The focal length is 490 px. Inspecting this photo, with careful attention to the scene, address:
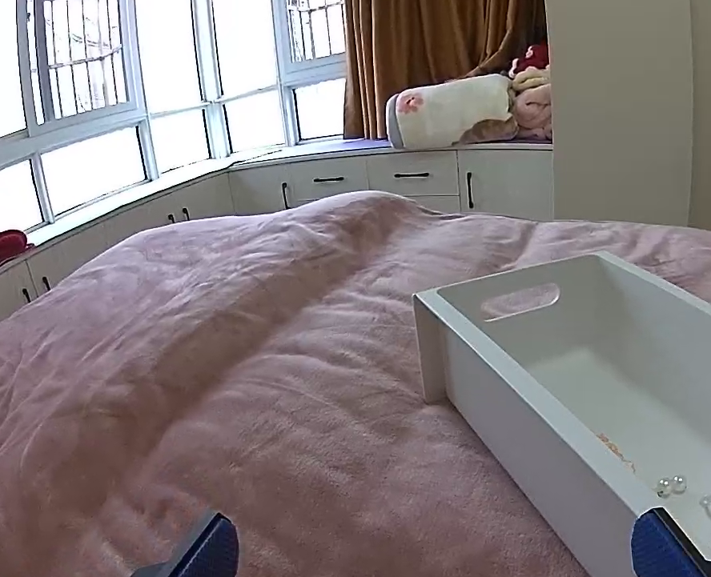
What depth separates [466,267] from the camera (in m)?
0.619

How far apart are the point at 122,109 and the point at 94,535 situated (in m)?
2.527

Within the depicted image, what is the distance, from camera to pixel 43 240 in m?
1.441

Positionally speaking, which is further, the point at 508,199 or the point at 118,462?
the point at 508,199

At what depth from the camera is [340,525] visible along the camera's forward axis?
27.5cm

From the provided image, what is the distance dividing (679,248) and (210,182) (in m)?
1.907

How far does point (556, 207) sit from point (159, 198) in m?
1.458

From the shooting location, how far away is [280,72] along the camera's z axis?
8.279 ft

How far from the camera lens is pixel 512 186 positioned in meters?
1.602

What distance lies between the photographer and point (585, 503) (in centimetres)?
20.0

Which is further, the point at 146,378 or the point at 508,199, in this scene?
the point at 508,199

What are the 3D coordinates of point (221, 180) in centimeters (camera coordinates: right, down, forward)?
(-61.5, -50.4, 215.7)

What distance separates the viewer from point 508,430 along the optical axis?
278 mm

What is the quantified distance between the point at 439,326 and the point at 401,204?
1.793ft

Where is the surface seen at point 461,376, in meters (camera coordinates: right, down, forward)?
(0.076, 0.063, 0.343)

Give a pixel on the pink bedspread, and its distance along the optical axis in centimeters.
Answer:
(185,403), 41.0 centimeters

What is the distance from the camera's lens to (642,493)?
158 mm
